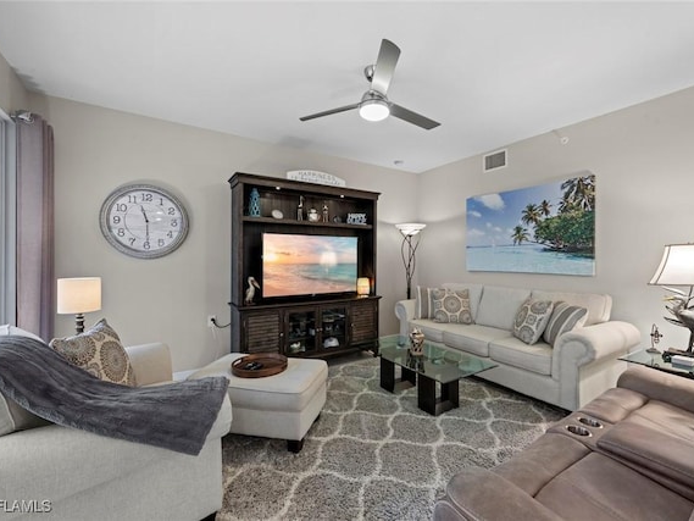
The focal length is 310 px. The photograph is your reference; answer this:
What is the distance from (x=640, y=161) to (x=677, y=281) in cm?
123

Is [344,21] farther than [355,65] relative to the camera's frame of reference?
No

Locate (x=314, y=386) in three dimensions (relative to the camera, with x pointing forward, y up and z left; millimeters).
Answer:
(2069, -824, 212)

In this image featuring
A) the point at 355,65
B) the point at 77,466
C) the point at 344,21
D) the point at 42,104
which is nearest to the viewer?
the point at 77,466

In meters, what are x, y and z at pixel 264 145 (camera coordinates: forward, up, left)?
(3.68, 1.33, 0.96)

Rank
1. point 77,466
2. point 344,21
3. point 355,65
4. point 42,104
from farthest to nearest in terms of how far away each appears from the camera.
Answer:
point 42,104 → point 355,65 → point 344,21 → point 77,466

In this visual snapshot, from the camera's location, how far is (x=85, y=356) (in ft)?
5.24

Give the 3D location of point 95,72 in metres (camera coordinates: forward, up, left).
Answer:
(2.38, 1.38, 1.84)

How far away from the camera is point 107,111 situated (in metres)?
2.93

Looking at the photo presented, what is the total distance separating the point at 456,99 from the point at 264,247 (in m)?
2.31

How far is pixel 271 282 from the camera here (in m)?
3.42

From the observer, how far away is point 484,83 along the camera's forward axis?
2.38 metres

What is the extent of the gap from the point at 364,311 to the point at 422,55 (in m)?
2.67

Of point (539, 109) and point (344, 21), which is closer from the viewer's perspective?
point (344, 21)

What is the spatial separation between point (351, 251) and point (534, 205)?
7.01ft

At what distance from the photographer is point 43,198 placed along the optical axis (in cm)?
243

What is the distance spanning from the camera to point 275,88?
2534mm

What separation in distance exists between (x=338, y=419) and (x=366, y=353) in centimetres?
164

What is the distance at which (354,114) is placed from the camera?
2.92m

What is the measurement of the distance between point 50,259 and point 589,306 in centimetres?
457

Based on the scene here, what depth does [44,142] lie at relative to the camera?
2430 millimetres

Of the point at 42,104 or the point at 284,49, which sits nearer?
the point at 284,49

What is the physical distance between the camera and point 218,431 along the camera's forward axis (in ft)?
4.58
